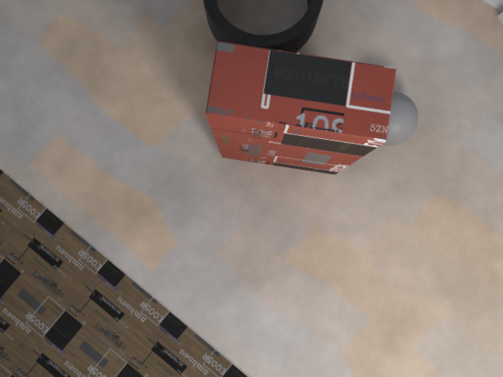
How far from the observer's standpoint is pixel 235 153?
465 millimetres

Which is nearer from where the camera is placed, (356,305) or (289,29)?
(289,29)

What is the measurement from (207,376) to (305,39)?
94.9cm

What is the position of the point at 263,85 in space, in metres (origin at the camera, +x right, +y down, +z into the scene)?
(0.006, -0.053, 0.317)

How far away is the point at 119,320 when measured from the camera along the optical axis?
1.294 meters

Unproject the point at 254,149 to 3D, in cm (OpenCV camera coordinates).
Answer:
(0.2, -2.7, 42.5)

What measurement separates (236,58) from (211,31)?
0.660 ft

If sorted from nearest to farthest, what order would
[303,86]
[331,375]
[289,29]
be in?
[303,86], [289,29], [331,375]

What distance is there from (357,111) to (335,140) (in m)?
0.025

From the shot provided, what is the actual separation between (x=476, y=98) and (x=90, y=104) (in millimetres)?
317

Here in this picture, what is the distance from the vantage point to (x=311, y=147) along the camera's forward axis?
0.374 meters

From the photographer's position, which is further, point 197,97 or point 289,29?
point 197,97

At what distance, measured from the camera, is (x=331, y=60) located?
1.042 feet

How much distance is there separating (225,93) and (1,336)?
1155 millimetres

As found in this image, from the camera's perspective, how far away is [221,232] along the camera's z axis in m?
0.503

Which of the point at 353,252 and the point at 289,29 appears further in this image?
the point at 353,252

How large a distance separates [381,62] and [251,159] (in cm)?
13.7

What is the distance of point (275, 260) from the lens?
502mm

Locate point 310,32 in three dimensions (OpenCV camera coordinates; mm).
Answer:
(46, -123, 491)

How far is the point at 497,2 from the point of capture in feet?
1.664

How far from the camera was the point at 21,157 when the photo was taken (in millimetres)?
507

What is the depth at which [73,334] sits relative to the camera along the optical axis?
1292mm

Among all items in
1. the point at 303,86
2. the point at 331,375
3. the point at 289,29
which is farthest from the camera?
the point at 331,375
